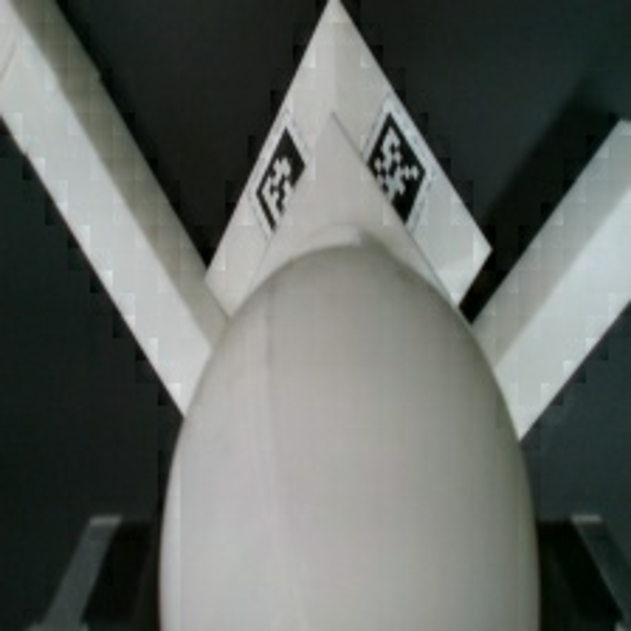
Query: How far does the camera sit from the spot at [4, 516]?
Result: Around 23.2 cm.
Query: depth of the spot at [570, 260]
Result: I'd say 16.3 cm.
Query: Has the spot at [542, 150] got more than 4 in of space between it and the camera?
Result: Yes.
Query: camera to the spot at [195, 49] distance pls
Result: It's about 18.7 cm away.
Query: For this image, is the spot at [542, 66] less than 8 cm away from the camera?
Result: No.
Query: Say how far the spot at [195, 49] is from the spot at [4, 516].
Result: About 17.2 cm.
